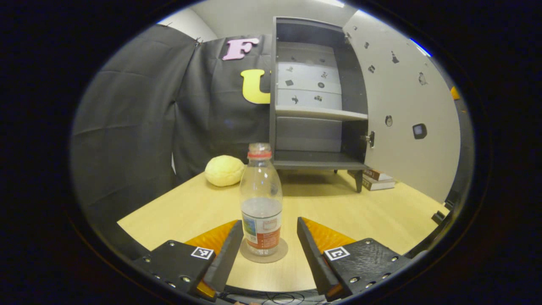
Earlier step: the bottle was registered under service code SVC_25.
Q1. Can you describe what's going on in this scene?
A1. A clear plastic bottle with a red cap ring stands between two gripper fingers on a light wooden table. Behind it are a pale yellow ball-like object and a dark cabinet with its door open, with a few books off to the right. Dark cloth hangs in the background with a pink letter F and a yellow letter U on it.

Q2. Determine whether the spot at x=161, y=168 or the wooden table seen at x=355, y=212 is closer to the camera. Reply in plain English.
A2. Looking at the spot at x=161, y=168 and the wooden table seen at x=355, y=212, the camera sits closer to the wooden table seen at x=355, y=212.

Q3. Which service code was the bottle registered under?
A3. SVC_25

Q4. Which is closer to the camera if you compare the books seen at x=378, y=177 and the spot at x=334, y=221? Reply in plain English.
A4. In the comparison between the books seen at x=378, y=177 and the spot at x=334, y=221, the closer to the camera is the spot at x=334, y=221.

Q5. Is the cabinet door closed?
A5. No, it's open

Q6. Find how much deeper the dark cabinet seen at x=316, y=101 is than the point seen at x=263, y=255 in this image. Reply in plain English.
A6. The distance from the camera to the dark cabinet seen at x=316, y=101 exceeds that to the point seen at x=263, y=255 by 49cm.

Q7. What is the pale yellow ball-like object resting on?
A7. The wooden table

